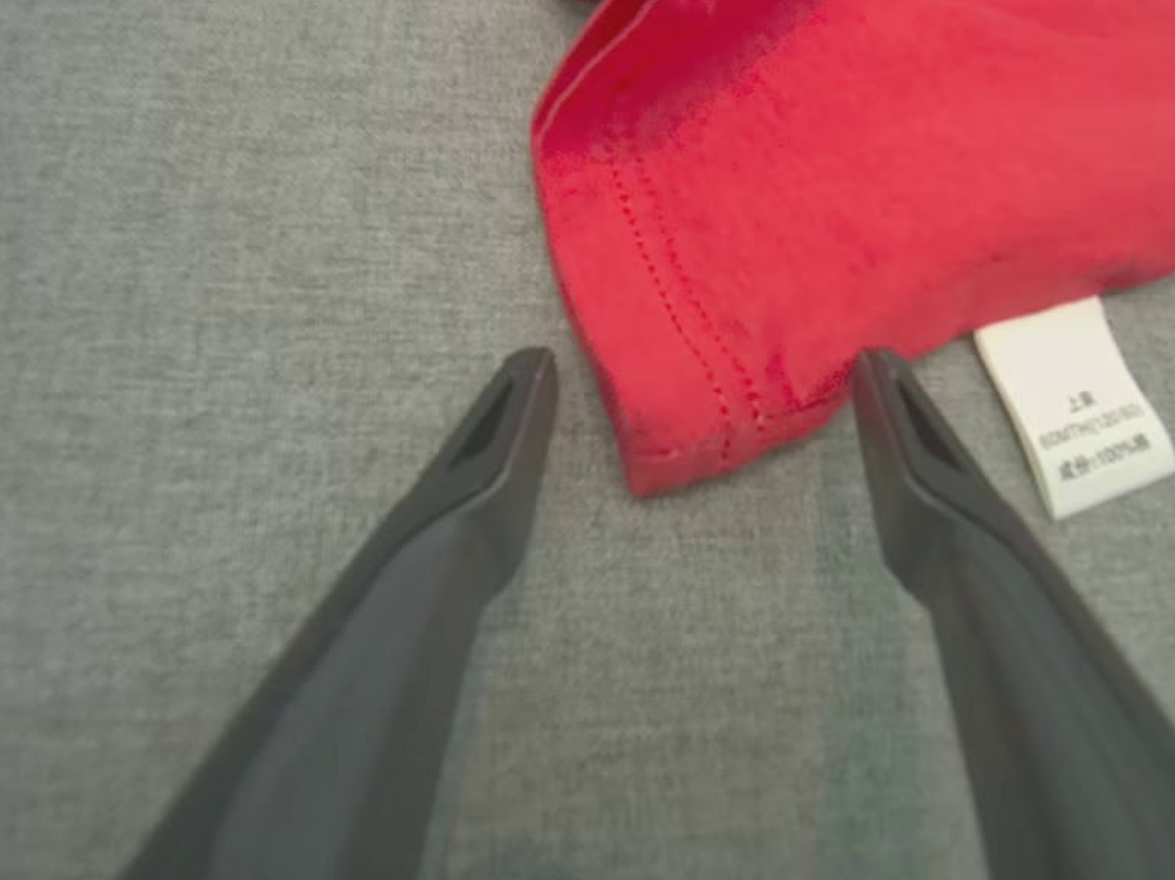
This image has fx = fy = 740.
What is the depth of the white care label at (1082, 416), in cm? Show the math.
Real size ≈ 3.2 cm
Endpoints: (1037, 314), (1119, 497)
Size in pixels = √((1119 - 1037)² + (497 - 314)²) = 201 px
Distance from the camera = focal length · real size / size in pixels = 740 · 3.2 / 201 = 11.8 cm
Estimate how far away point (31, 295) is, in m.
0.10
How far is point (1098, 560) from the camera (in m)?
0.11
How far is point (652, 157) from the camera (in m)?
0.12
